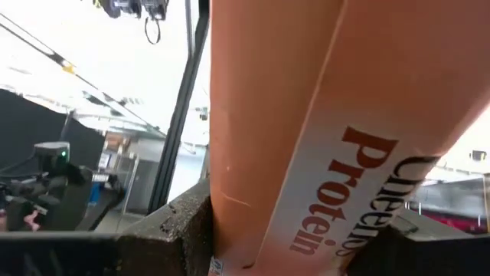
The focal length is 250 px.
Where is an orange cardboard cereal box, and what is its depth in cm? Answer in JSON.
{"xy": [307, 114], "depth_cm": 5.1}
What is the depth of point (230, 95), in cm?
5.5
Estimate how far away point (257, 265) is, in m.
0.083
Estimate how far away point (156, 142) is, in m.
4.529
